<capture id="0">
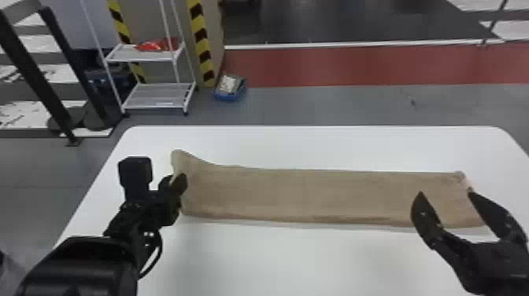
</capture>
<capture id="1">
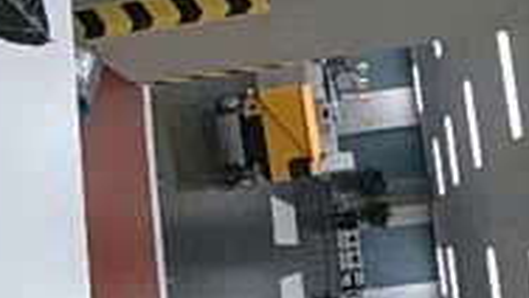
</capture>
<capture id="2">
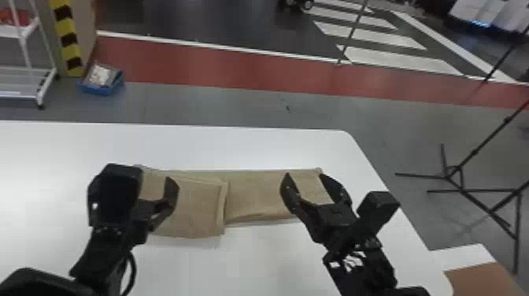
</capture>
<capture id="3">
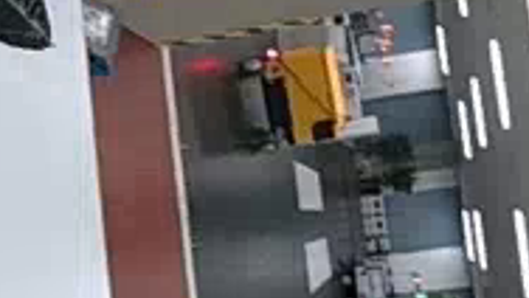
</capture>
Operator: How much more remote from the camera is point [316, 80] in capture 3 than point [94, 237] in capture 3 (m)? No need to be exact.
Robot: Around 4.2 meters
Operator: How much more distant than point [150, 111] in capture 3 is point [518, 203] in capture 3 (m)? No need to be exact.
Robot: Around 5.1 meters
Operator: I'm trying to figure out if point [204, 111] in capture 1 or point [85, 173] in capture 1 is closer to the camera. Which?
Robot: Point [85, 173] in capture 1
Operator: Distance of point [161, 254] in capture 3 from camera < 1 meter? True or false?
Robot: False
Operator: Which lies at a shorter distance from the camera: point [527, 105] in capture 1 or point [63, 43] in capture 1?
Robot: Point [63, 43] in capture 1
